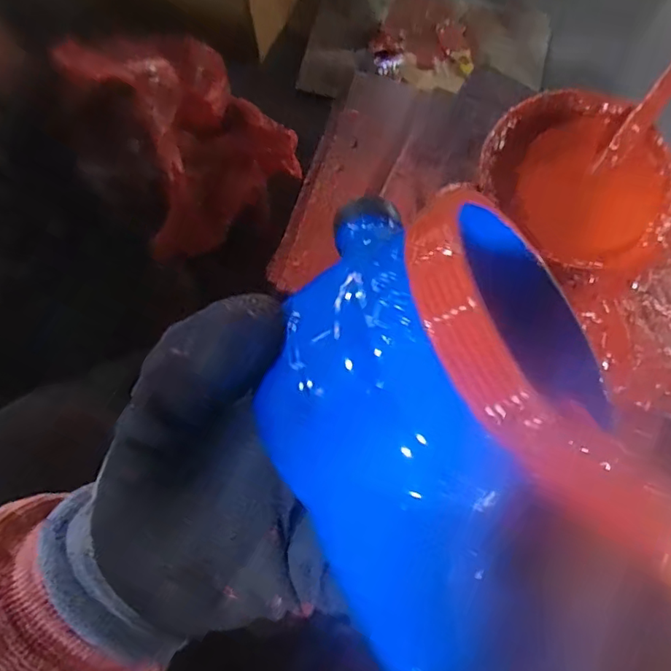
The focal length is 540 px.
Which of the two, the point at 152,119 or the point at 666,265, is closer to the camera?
the point at 666,265

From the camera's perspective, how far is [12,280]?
2.298 feet

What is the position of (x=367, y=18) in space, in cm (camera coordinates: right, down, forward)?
(5.1, -49.5, 84.1)

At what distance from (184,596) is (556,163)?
0.364 metres

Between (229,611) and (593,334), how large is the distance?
13.02 inches

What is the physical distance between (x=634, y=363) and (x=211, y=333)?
0.371 m

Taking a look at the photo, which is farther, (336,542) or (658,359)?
(658,359)

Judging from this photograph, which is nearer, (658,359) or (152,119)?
(658,359)

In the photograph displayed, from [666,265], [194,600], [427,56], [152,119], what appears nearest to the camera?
[194,600]

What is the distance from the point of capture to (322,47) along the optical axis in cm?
81.7

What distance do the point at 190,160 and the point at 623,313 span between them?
18.69 inches

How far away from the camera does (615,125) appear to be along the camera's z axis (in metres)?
0.386

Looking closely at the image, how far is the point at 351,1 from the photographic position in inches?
33.07

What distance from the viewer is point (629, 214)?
0.400 m

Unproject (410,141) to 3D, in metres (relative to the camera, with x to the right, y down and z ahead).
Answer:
(0.067, -0.175, 0.485)

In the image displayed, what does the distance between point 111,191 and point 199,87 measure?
0.827 feet

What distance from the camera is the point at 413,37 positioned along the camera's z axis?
0.837 m

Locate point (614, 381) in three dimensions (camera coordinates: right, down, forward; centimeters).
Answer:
(21.2, 3.5, 40.9)

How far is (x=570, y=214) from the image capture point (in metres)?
0.396

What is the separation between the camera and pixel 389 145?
0.515 m

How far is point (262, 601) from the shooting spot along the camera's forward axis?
0.186m

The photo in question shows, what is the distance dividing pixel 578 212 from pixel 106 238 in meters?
0.674

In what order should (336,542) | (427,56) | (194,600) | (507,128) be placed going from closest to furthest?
(336,542)
(194,600)
(507,128)
(427,56)
